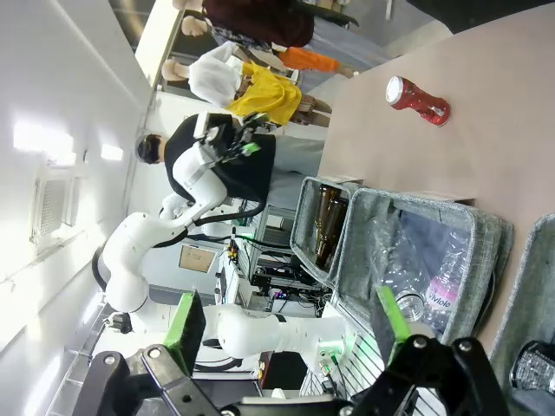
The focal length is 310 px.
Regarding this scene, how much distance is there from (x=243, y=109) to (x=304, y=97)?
518 mm

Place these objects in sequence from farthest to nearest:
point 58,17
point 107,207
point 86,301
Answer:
point 107,207, point 86,301, point 58,17

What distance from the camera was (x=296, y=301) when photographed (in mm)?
2553

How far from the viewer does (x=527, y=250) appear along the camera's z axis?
0.781ft

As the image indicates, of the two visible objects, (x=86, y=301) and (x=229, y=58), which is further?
(x=86, y=301)

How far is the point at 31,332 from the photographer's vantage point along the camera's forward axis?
2.092 m

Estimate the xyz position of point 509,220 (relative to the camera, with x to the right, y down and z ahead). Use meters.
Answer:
(0.315, 0.009, 0.346)

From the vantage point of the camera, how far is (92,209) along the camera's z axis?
3.586 metres

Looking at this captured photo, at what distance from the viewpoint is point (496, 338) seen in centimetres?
25.1

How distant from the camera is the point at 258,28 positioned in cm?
170.6

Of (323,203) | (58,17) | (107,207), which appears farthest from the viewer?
(107,207)

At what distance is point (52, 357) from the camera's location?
2515 mm

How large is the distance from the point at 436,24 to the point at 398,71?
5.336 ft

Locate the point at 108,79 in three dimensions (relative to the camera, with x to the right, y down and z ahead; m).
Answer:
(-2.068, -1.642, 3.198)

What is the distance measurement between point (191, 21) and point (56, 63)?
1198 mm

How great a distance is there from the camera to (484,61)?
405 millimetres

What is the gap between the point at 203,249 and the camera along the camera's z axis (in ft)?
10.046

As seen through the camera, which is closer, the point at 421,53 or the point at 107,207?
the point at 421,53

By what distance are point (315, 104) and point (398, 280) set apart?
6.954 feet

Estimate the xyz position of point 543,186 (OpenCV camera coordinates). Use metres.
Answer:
(0.337, -0.034, 0.296)

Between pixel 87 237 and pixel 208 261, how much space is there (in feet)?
5.799

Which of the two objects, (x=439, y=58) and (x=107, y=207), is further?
(x=107, y=207)

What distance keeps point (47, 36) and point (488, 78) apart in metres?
2.612
